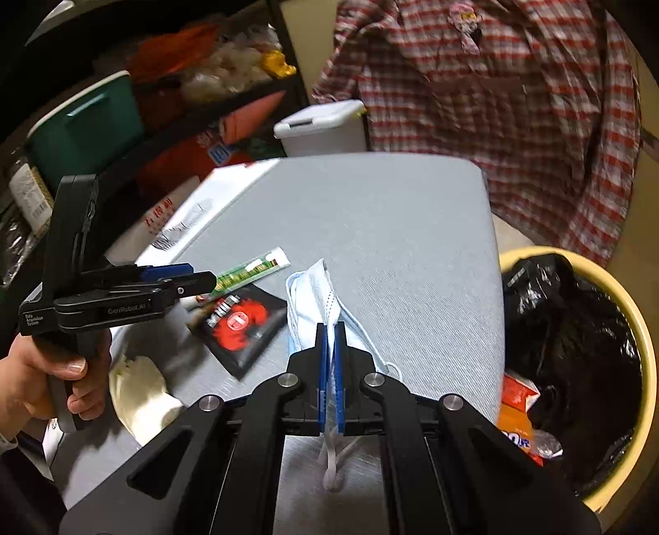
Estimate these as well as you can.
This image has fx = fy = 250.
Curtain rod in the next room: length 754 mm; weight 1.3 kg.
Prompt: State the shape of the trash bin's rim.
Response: Round.

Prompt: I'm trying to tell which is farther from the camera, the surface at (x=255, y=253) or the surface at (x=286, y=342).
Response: The surface at (x=255, y=253).

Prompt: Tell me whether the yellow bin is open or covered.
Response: Open.

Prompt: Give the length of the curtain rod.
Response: The curtain rod is 754 mm long.

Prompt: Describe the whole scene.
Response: A black two-jawed gripper reaches over a grey padded surface holding a light blue face mask, a green and white tube, a black packet with a red design and a crumpled cream item. On the left, a hand holds another black gripper tool in front of cluttered shelves. A red and white checked shirt hangs at the back, and a yellow bin with a black liner stands on the right.

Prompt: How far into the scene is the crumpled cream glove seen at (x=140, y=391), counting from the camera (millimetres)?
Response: Approximately 148 millimetres.

